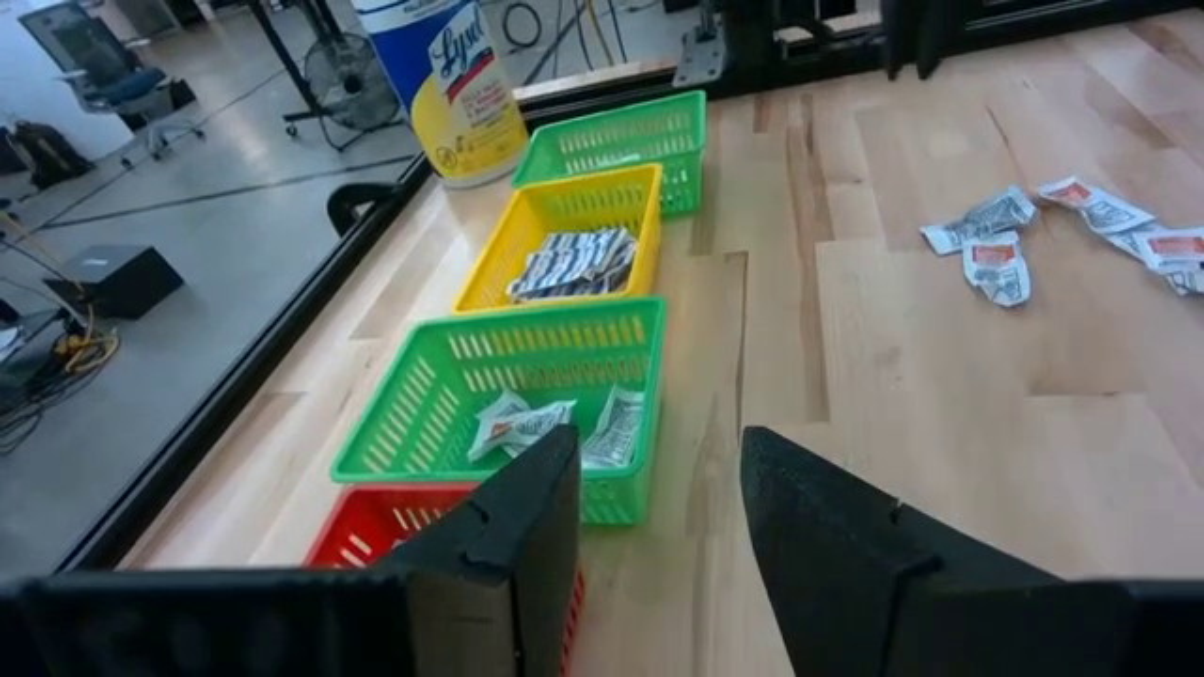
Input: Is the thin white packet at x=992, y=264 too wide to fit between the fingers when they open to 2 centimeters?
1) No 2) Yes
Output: 2
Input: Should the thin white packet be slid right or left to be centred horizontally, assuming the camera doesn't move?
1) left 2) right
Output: 1
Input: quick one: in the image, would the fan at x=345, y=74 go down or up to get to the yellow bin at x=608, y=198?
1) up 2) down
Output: 2
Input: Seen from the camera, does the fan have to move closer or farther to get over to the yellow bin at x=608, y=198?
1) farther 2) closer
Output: 2
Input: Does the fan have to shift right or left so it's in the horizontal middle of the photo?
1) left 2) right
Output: 2
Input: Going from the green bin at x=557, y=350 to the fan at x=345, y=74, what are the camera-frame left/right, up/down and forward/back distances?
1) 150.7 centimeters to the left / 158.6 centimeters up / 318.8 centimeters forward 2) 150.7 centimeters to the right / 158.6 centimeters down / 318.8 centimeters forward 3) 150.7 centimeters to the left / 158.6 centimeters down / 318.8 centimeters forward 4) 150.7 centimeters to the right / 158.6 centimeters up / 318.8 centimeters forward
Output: 1
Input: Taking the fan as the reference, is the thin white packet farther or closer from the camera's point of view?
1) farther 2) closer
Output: 2
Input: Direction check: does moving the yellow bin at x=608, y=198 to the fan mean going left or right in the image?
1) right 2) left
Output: 2
